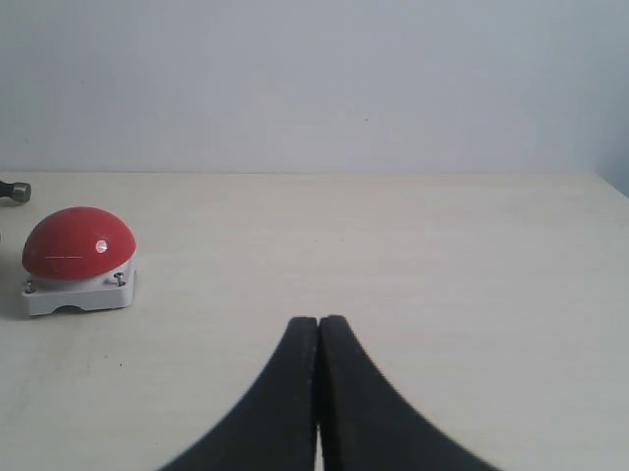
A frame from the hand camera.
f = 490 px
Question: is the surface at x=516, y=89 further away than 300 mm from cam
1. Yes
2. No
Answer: 1

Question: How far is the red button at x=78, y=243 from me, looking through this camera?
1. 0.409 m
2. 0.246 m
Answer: 1

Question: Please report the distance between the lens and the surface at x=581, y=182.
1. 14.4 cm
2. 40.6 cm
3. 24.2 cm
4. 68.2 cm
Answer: 4

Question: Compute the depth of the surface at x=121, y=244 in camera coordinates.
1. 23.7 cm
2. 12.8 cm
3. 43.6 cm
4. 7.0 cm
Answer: 3

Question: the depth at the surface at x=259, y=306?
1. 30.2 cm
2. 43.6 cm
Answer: 2

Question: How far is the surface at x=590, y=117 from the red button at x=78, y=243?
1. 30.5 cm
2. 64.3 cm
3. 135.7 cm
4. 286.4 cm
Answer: 2

